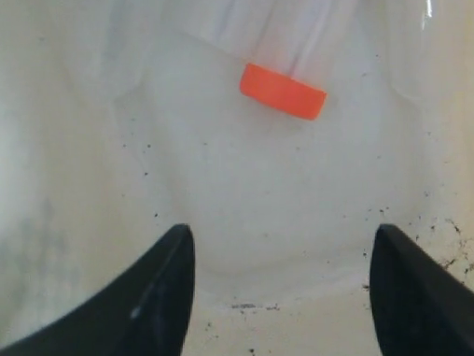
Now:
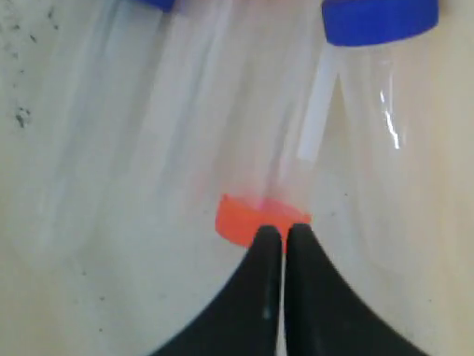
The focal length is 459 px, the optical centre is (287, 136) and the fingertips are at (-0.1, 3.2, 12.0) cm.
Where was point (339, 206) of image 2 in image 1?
[370, 67]
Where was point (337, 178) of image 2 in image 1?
[370, 39]
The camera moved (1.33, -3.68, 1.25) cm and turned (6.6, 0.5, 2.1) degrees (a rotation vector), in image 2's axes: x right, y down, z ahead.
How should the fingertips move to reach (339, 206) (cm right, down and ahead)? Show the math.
Same point in image 1: (370, 67)
Lens distortion: small
Without the rotation = (370, 67) rotated by (-6.6, -0.5, -2.1) degrees = (363, 118)
Disparity in y = 118 - 206 = -88 px
Pixels from centre = 118 - 136 = -18 px
Depth = (focal length · move down - pixels from centre · move ahead) / disparity = (459 · (-3.68) - (-18) · 1.25) / (-88) = (-1689.12 - (-22.5)) / (-88) = -1666.62 / (-88) = 18.9 cm
Right of the camera = (x - centre x) · depth / focal length = (339 - 287) · 18.9 / 459 = 2.1 cm
Down from the camera = (y - centre y) · depth / focal length = (206 - 136) · 18.9 / 459 = 2.9 cm
From the fingertips = (right, down, depth) - fingertips = (2.1, 2.9, 18.9) - (-0.1, 3.2, 12.0) = (2.2, -0.3, 6.9) cm
If I closed now, would that point be between the fingertips? no
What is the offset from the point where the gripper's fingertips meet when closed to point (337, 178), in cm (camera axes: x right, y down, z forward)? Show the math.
Same point in image 1: (370, 39)
Lens distortion: small
Without the rotation = (370, 39) rotated by (-6.6, -0.5, -2.1) degrees = (362, 90)
Disparity in y = 90 - 178 = -88 px
Pixels from centre = 90 - 136 = -46 px
Depth = (focal length · move down - pixels from centre · move ahead) / disparity = (459 · (-3.68) - (-46) · 1.25) / (-88) = (-1689.12 - (-57.5)) / (-88) = -1631.62 / (-88) = 18.5 cm
Right of the camera = (x - centre x) · depth / focal length = (337 - 287) · 18.5 / 459 = 2.0 cm
Down from the camera = (y - centre y) · depth / focal length = (178 - 136) · 18.5 / 459 = 1.7 cm
From the fingertips = (right, down, depth) - fingertips = (2.0, 1.7, 18.5) - (-0.1, 3.2, 12.0) = (2.1, -1.5, 6.5) cm
If I closed now, would that point be between the fingertips? no
